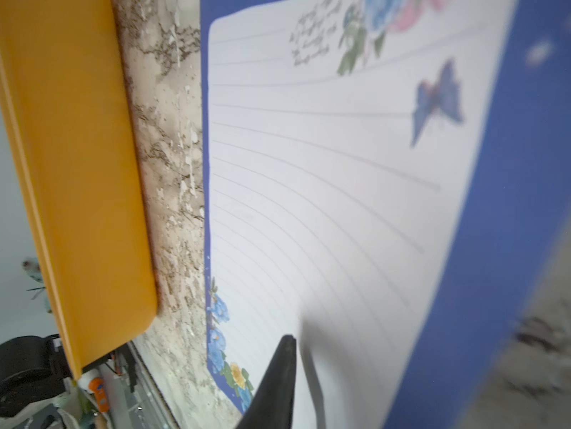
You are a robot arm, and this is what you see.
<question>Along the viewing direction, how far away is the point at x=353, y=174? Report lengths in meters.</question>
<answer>0.084</answer>
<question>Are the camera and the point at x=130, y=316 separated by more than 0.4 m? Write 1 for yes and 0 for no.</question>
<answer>0</answer>
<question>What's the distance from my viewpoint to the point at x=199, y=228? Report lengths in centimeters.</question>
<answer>18.4</answer>
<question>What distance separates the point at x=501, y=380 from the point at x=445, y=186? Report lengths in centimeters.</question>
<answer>5.6</answer>
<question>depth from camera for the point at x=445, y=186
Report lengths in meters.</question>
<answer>0.065</answer>
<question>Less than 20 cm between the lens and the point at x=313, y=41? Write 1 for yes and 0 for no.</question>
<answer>1</answer>
